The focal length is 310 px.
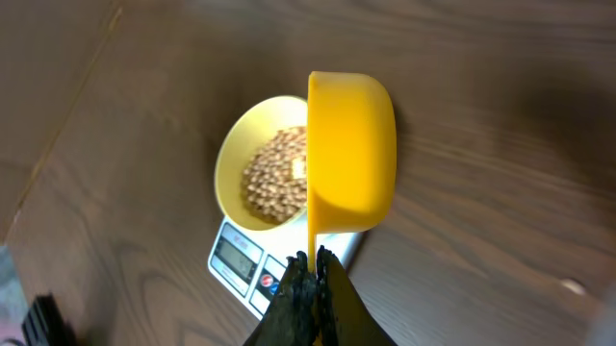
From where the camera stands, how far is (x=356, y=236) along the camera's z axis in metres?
0.275

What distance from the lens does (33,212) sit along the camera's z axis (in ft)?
2.430

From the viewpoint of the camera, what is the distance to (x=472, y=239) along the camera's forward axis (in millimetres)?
242

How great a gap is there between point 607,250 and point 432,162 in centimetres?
12.6

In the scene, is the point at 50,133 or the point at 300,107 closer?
the point at 300,107

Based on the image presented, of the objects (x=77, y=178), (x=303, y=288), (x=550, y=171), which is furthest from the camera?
(x=77, y=178)

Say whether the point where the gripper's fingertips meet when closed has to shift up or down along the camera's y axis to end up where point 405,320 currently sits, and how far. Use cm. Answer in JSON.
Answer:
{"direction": "down", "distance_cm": 8.5}

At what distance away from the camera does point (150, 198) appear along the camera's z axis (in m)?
0.492

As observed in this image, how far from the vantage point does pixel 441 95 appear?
0.946 ft

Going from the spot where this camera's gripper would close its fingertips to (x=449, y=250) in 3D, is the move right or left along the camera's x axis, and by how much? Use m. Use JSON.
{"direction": "right", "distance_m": 0.115}

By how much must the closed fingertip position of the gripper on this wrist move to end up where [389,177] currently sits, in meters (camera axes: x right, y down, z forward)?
(0.027, -0.033, 0.006)

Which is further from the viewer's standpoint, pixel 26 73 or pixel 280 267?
pixel 26 73

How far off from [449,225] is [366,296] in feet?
0.306

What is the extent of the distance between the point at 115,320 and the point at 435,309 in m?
0.446

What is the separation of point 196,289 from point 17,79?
0.723m

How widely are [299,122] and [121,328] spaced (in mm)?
399

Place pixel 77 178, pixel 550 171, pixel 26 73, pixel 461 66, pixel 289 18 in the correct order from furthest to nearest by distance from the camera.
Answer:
pixel 26 73 > pixel 77 178 > pixel 289 18 > pixel 461 66 > pixel 550 171

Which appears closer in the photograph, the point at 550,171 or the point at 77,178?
the point at 550,171

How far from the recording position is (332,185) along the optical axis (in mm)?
94

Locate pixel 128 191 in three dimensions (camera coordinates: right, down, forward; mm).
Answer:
(-303, 35, 534)

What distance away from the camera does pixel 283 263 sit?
0.988ft

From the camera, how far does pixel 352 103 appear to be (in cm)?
10.0

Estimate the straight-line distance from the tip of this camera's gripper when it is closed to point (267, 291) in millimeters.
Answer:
231

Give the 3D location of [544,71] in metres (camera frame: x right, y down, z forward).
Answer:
(0.192, -0.080, 0.248)

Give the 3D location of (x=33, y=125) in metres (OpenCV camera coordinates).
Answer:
(-0.671, -0.114, 0.762)

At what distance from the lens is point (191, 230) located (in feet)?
1.379
